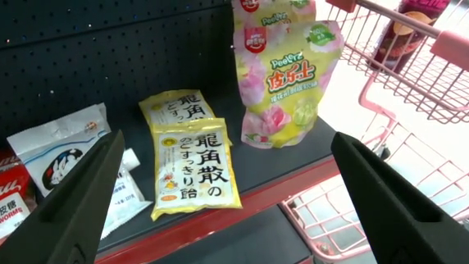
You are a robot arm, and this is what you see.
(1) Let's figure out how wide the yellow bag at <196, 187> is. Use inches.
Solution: 4.8in.
